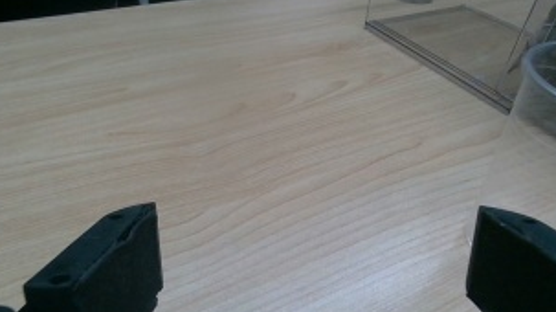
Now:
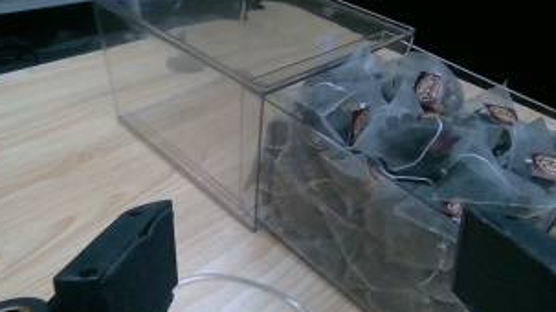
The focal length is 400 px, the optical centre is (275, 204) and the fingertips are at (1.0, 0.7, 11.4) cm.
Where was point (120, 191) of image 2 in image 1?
[379, 71]
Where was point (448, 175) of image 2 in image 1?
out of view
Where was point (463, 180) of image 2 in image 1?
out of view
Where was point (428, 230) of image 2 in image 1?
out of view
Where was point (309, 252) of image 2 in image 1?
out of view
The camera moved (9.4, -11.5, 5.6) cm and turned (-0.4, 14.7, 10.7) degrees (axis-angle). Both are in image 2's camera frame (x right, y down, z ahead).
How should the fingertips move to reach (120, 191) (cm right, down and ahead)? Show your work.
Same point in image 1: (379, 71)
Lens distortion: small
With the camera's turn undone = (379, 71) rotated by (0.4, -14.7, -10.7) degrees = (249, 64)
Shift in x = 249 - 120 = 129 px
Pixels from centre = 249 - 275 = -26 px
Depth = (focal length * move right - pixels from centre * move ahead) / shift = (400 * 9.4 - (-26) * 5.6) / 129 = (3760 - (-145.6)) / 129 = 3905.6 / 129 = 30.3 cm
Right of the camera = (x - centre x) * depth / focal length = (120 - 275) * 30.3 / 400 = -11.7 cm
Down from the camera = (y - centre y) * depth / focal length = (191 - 204) * 30.3 / 400 = -1.0 cm
Offset = (right, down, depth) - fingertips = (-11.7, -1.0, 30.3) - (1.0, 0.7, 11.4) = (-12.7, -1.7, 18.9) cm
Would the fingertips close on that exact spot? no
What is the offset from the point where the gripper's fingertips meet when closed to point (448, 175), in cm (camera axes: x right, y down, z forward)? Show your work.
Same point in image 1: out of view, so can't triangulate
Depth ~ 19.7 cm
Right of the camera = (x - centre x) * depth / focal length = (448 - 275) * 19.7 / 400 = 8.5 cm
Down from the camera = (y - centre y) * depth / focal length = (175 - 204) * 19.7 / 400 = -1.4 cm
Offset = (right, down, depth) - fingertips = (8.5, -1.4, 19.7) - (1.0, 0.7, 11.4) = (7.5, -2.1, 8.3) cm
Would the fingertips close on that exact spot? no
